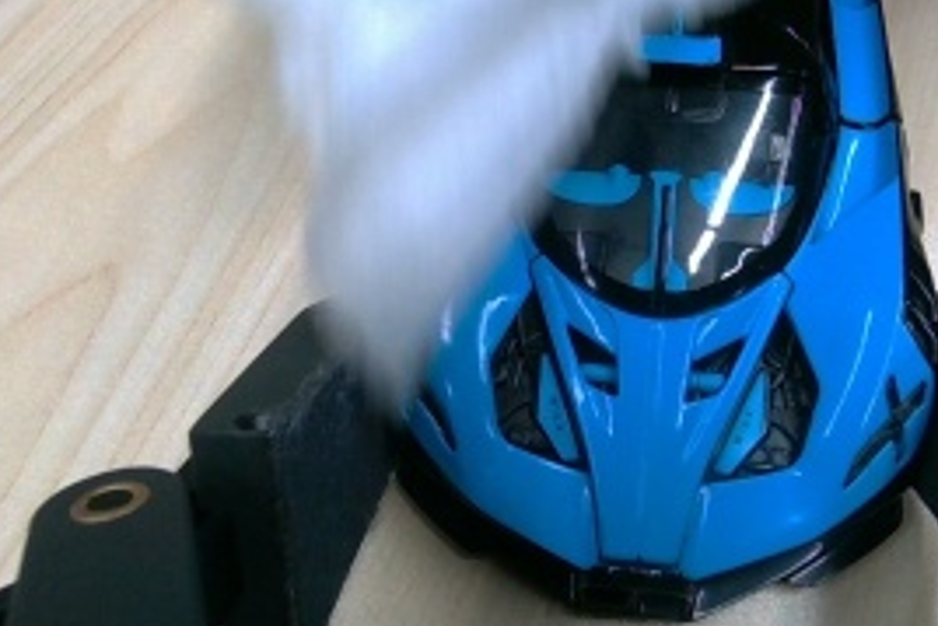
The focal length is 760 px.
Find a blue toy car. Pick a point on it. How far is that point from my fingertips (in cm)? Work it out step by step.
Where the fingertips would meet: at (642, 337), depth ≈ 11.4 cm
Blue toy car: at (666, 414), depth ≈ 7.9 cm
Forward = object depth − fingertip depth = 7.9 − 11.4 = -3.5 cm
Right of the fingertips ≈ 0.0 cm
Down from the fingertips ≈ 0.6 cm
Total distance = √(forward² + right² + down²) = √((-3.5)² + 0.0² + 0.6²) = 3.6 cm
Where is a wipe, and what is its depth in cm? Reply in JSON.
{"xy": [456, 50], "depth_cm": 7.9}
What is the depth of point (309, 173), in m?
0.132
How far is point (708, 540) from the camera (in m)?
0.077
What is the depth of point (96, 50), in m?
0.147
